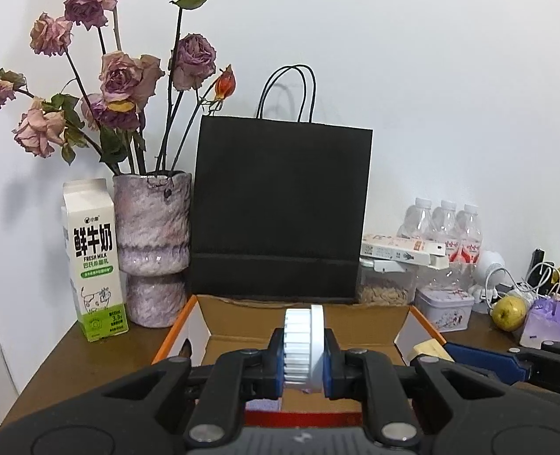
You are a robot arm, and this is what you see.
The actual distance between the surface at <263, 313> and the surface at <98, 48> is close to 22.3 in.
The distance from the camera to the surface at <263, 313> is 18.0 in.
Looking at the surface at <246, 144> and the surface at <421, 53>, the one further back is the surface at <421, 53>.
